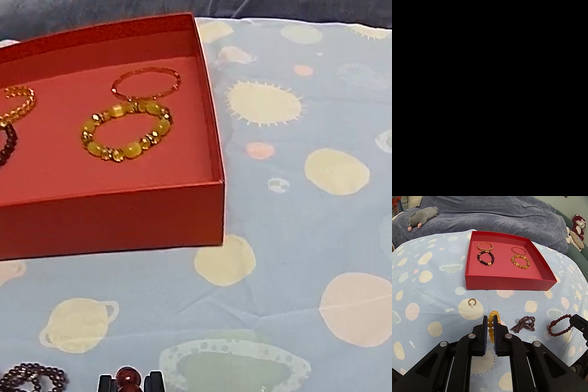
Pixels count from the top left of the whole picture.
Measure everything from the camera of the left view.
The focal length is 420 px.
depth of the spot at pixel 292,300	0.214 metres
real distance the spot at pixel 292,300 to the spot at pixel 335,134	0.151 metres
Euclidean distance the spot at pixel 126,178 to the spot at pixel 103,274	0.078 metres
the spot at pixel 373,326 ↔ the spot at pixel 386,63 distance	0.304 metres
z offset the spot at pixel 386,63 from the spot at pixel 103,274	0.161 metres
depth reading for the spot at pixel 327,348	0.193 metres
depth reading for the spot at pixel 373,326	0.199 metres
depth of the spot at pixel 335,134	0.309 metres
